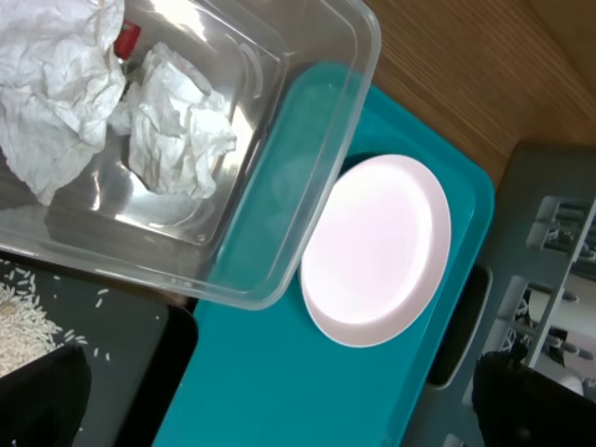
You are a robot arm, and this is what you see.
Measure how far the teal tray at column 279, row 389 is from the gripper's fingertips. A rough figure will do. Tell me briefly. About 31 centimeters from the teal tray.
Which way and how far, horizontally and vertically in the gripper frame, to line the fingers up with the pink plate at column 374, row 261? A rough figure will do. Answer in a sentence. It's 9 centimeters to the right and 14 centimeters down.
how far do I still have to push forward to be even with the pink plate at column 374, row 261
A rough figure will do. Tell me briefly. 28 centimeters forward.
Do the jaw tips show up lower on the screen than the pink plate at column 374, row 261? Yes.
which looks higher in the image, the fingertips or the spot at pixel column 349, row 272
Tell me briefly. In the image, the spot at pixel column 349, row 272 appears higher than the fingertips.
